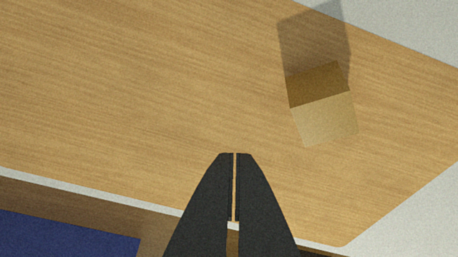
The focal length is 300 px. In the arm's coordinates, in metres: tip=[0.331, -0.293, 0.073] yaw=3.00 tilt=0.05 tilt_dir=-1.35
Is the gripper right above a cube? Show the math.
Cube: at (321, 104)
Spot straight below the gripper: (238, 73)
Gap right in the image ≈ 0.048 m
Gap up in the image ≈ 0.001 m
Image right, in the arm's axes = (cos(yaw), sin(yaw)) = (cos(3.00), sin(3.00)) = (-0.990, 0.141)
Image up, in the arm's axes = (-sin(yaw), cos(yaw)) = (-0.141, -0.990)
Move = gap right * image right + gap up * image up = 0.048 * (-0.990, 0.141) + 0.001 * (-0.141, -0.990) = (-0.048, 0.006) m
Goal = tip + move = (0.331, -0.293) + (-0.048, 0.006) = (0.283, -0.287) m
Length of the move = sqrt((-0.048)^2 + 0.006^2) = 0.048 m
Lined up (within 0.02 m)? 0.048 >= 0.02, so no
